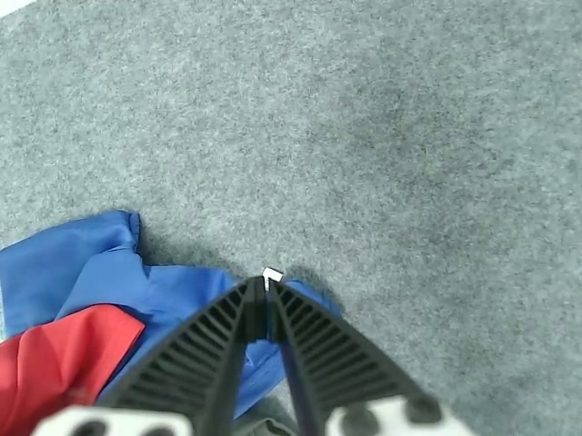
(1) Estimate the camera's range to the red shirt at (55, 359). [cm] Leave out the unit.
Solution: 24.7
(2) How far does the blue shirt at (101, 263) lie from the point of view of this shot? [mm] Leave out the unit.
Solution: 275
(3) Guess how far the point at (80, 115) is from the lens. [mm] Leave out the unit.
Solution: 323
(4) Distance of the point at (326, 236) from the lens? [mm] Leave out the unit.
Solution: 285
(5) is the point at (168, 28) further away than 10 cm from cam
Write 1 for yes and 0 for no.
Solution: 1
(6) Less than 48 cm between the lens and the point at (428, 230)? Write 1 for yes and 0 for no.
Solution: 1
